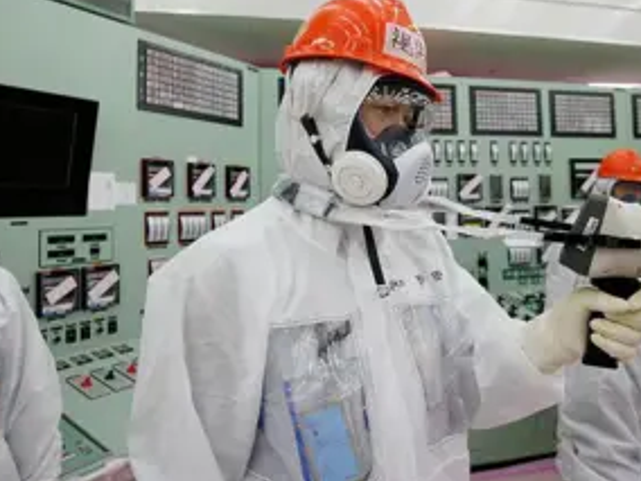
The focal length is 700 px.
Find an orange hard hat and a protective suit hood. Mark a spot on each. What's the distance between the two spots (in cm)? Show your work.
Orange hard hat: pixel (364, 37), depth ≈ 113.2 cm
Protective suit hood: pixel (326, 109), depth ≈ 114.6 cm
Offset across the image ≈ 13.1 cm
Depth offset = 114.6 - 113.2 = 1.4 cm
Distance = √(offset across the image² + depth offset²) = √(13.1² + 1.4²) = 13.2 cm
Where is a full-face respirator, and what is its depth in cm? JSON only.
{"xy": [384, 152], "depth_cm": 114.3}
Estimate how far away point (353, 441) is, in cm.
105.2
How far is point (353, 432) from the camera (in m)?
1.05
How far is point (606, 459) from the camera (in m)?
1.46
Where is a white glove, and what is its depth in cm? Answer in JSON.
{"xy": [603, 333], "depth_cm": 106.1}
